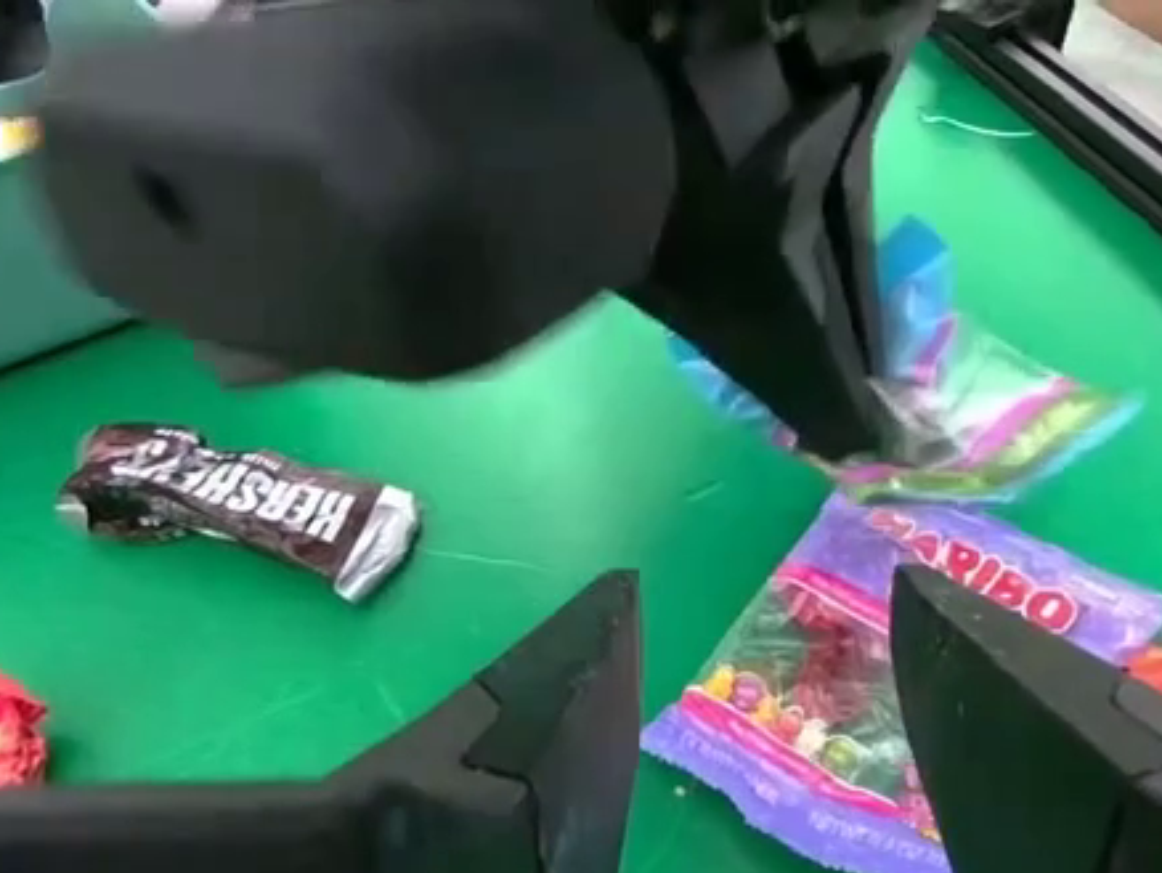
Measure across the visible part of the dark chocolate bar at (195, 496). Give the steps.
True span: about 7.8 cm
Opposite edges: (77, 466), (411, 553)
Apparent span = sqrt((411 - 77)^2 + (553 - 466)^2) = 345 px
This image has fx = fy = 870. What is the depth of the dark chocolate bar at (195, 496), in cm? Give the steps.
Depth = focal length * true span / apparent span = 870 * 7.8 / 345 = 19.7 cm
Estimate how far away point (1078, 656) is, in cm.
7.9
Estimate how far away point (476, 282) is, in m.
0.076
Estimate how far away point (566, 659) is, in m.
0.079
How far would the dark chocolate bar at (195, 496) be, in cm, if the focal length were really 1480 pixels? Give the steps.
Depth = focal length * true span / apparent span = 1480 * 7.8 / 345 = 33.5 cm
